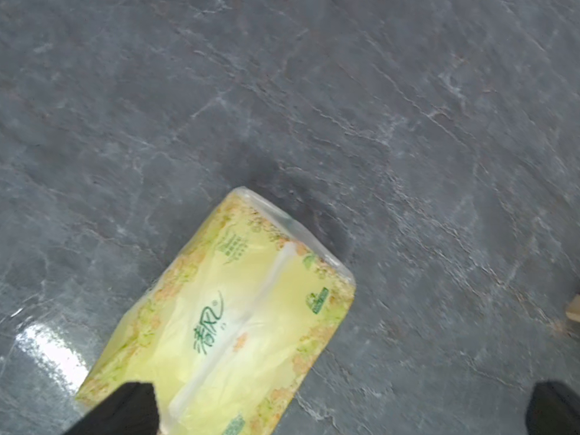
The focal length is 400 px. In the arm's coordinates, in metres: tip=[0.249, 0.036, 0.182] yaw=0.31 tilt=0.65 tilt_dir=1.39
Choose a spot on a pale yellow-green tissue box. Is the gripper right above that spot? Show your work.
Pale yellow-green tissue box: at (229, 329)
Spot straight below the gripper: (253, 298)
Offset right in the picture ≈ -0.012 m
Offset up in the picture ≈ -0.015 m
Picture right, in the arm's axes = (cos(yaw), sin(yaw)) = (cos(0.31), sin(0.31)) = (0.952, 0.305)
Picture up, in the arm's axes = (-sin(yaw), cos(yaw)) = (-0.305, 0.952)
Move = offset right × picture right + offset up × picture up = -0.012 × (0.952, 0.305) + (-0.015) × (-0.305, 0.952) = (-0.007, -0.018) m
Target = tip + move = (0.249, 0.036) + (-0.007, -0.018) = (0.242, 0.018) m
Length of the move = √((-0.007)² + (-0.018)²) = 0.019 m
Lined up (within 0.02 m)? 0.019 < 0.02, so yes
